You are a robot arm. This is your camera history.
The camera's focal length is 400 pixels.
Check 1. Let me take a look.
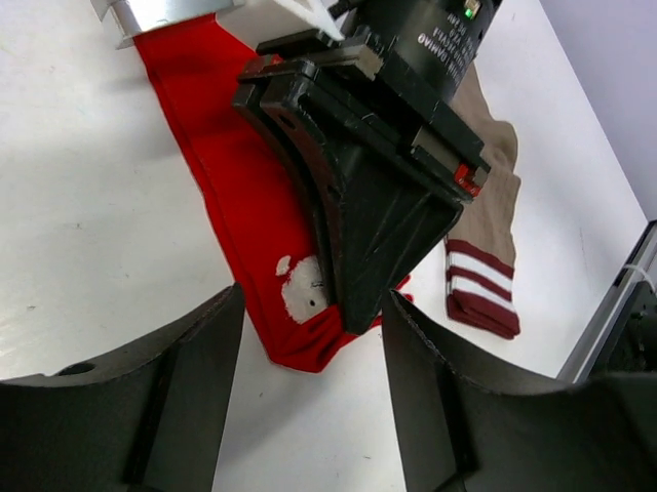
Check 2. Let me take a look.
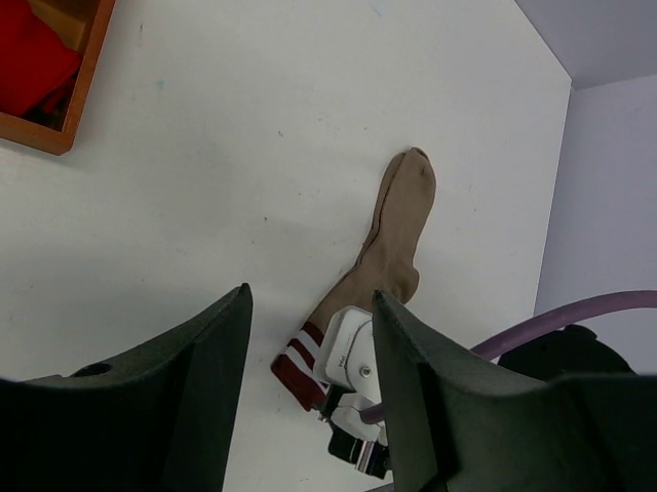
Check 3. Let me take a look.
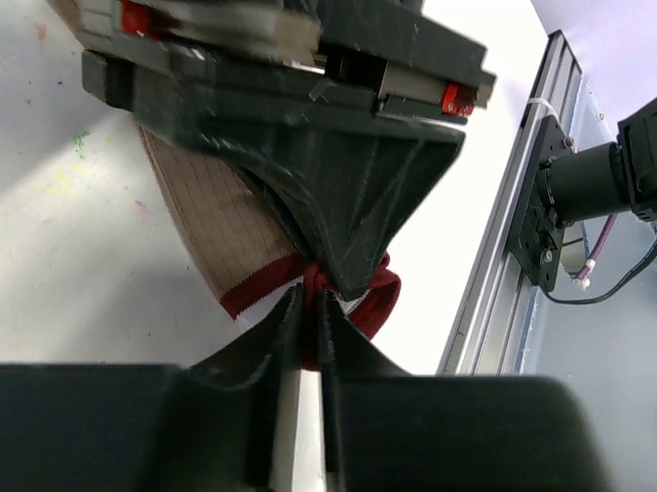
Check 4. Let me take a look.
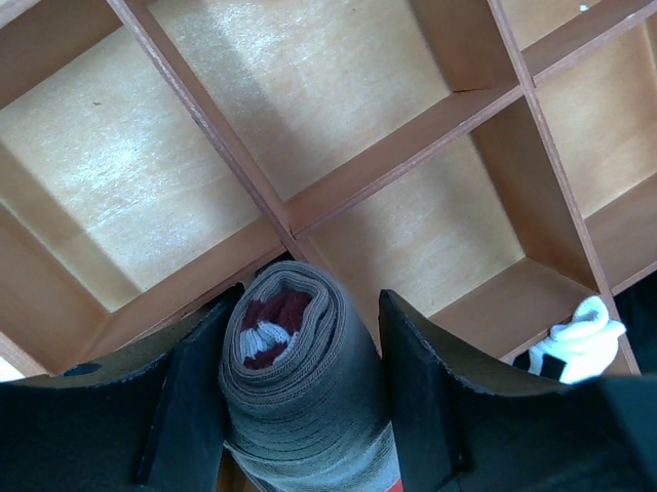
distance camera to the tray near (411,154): 14 centimetres
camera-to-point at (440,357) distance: 8 centimetres
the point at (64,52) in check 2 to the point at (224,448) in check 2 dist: 23 centimetres
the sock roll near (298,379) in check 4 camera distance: 10 centimetres
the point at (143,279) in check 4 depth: 17 centimetres
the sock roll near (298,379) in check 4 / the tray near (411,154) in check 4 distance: 8 centimetres
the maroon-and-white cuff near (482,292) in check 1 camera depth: 29 centimetres
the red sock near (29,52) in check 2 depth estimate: 21 centimetres
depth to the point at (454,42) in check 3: 10 centimetres
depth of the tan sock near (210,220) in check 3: 17 centimetres
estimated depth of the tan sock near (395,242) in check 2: 46 centimetres
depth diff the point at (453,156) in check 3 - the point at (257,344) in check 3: 5 centimetres
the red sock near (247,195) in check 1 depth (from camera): 20 centimetres
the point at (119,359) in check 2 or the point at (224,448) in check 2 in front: the point at (119,359) in check 2
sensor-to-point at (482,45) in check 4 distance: 13 centimetres
